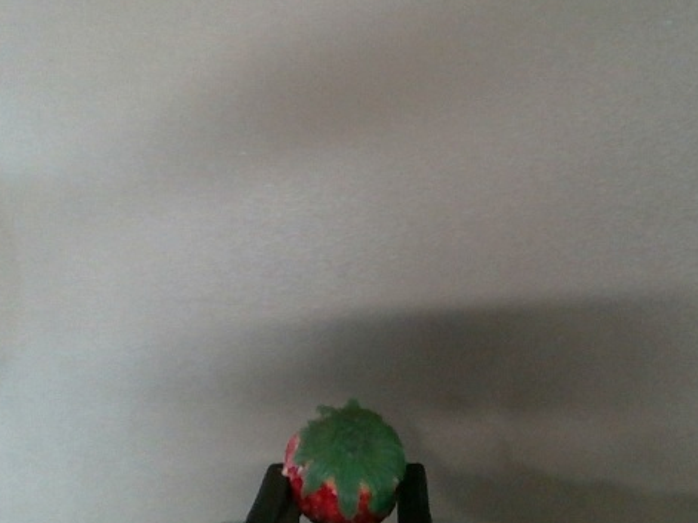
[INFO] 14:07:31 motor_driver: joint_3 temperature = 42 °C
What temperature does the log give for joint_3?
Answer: The log gives a temperature of 42 °C for joint_3.
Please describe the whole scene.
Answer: A red strawberry with a green leafy top is held between two black gripper fingers at the bottom of the view. Behind it is a plain, pale grey or off-white surface with soft, dark shadows across it. Nothing else is clearly visible.
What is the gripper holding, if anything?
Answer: A strawberry.
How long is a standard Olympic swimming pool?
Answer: A standard Olympic swimming pool is 50 metres long.
Report the point-to-point distance between the strawberry at 341,465 and the spot at pixel 554,510. [inches]
Answer: 2.5 inches
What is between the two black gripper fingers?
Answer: A red strawberry with a green top is between the two black fingers.
